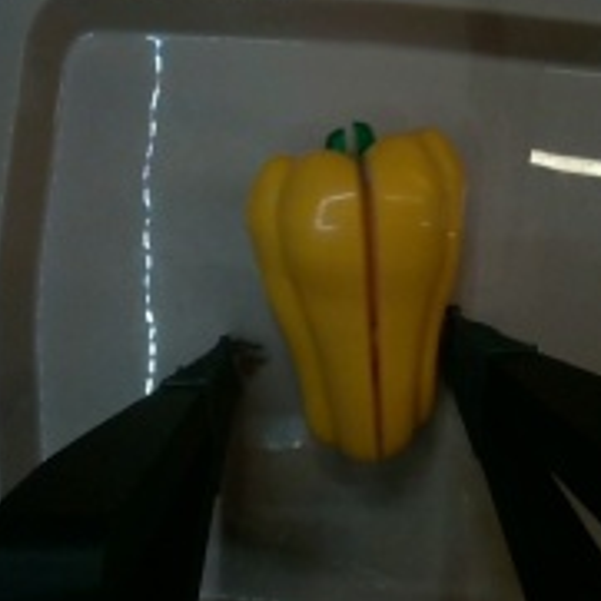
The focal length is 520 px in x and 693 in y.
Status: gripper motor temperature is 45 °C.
**Does the point at (107, 144) fall at a range of less than 8 centimetres from the camera?**
no

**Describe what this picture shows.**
A dark two-fingered gripper is positioned around a yellow toy pepper, split down the middle, that lies in a shiny, pale tray.

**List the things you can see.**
A yellow toy pepper with a green stem, a pale tray and two dark gripper fingers are in view.

**If I drew a straight line from pixel (151, 204) to the point at (107, 144), how long would it be (cm)?**
1.8 centimetres

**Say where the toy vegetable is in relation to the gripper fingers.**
Between the two fingers

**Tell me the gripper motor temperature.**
45 °C

**How far off is pixel (8, 293) from pixel (542, 177) (cm)?**
15.0 centimetres

